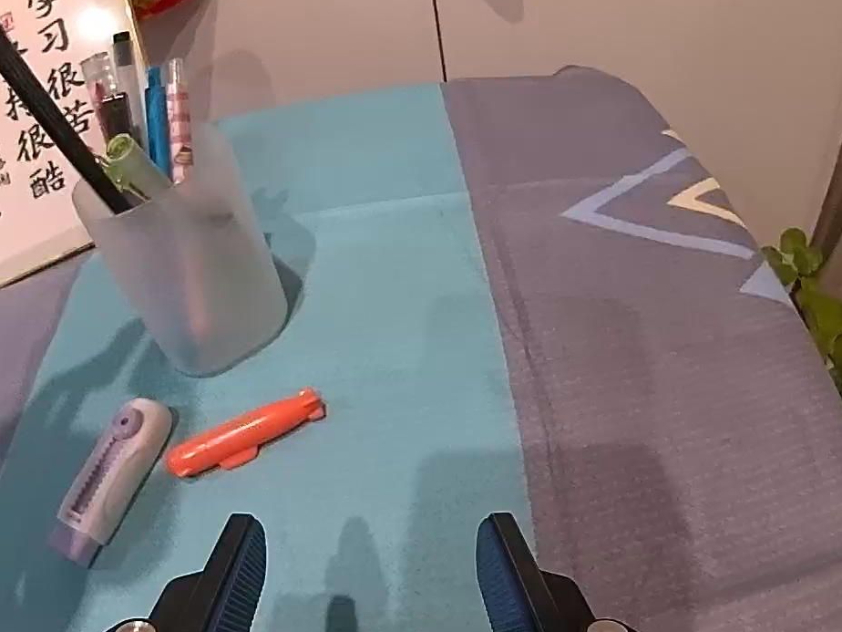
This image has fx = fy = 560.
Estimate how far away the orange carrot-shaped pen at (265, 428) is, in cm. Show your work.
Real size ≈ 6.9 cm
Opposite edges: (171, 472), (323, 402)
Apparent size = √((323 - 171)² + (472 - 402)²) = 167 px
Depth = focal length · real size / apparent size = 560 · 6.9 / 167 = 23.1 cm
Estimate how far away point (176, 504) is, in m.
0.214
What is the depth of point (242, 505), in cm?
20.9
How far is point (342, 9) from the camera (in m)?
0.510
